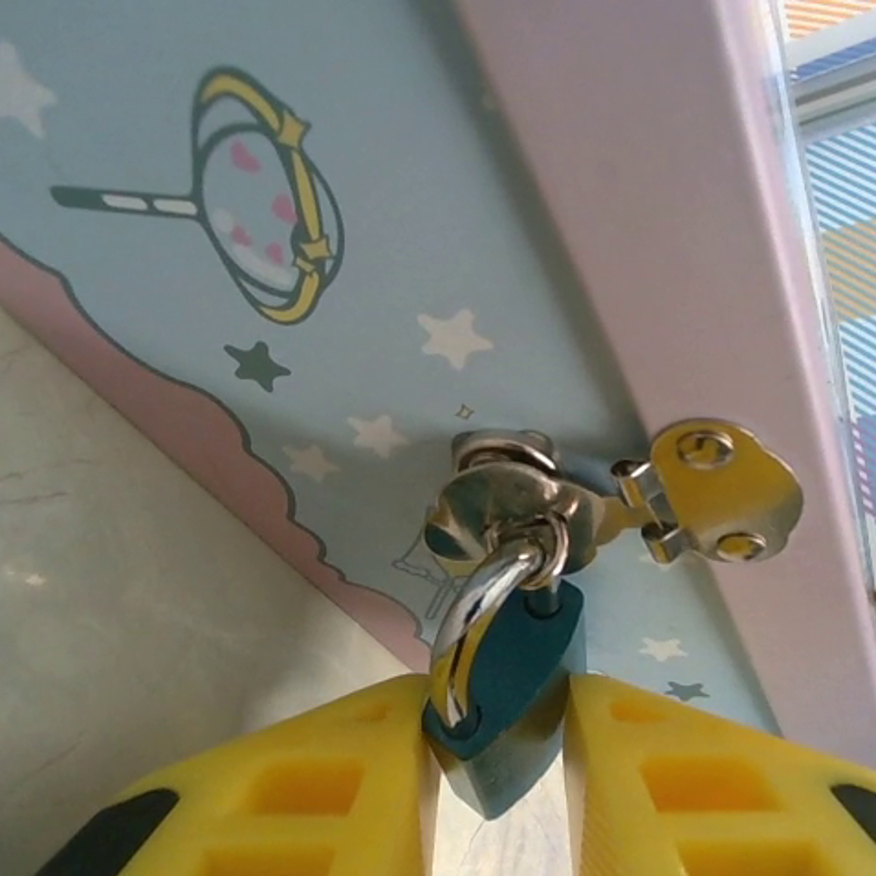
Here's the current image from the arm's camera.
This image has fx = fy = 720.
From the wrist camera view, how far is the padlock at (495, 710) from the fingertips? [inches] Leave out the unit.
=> 0.6
